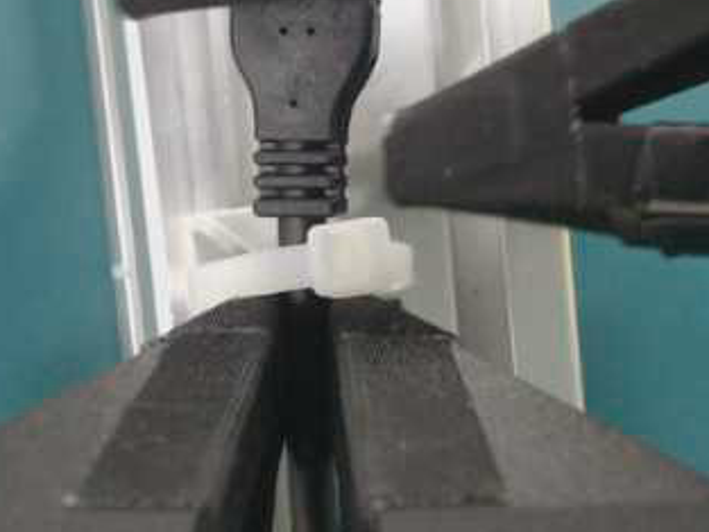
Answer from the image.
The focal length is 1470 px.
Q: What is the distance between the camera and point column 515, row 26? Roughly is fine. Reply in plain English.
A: Point column 515, row 26 sits about 0.22 m away.
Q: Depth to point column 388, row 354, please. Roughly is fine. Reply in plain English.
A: It's roughly 0.13 m from the lens.
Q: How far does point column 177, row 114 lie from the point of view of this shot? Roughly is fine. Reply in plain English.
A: 0.20 m from the camera.
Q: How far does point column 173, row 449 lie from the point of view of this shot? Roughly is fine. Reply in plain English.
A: Close to 0.10 m.
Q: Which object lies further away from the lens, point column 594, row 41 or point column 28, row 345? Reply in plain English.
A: Point column 28, row 345 is further away.
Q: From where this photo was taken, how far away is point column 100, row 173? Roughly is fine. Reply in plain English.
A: Estimated at 0.21 m.
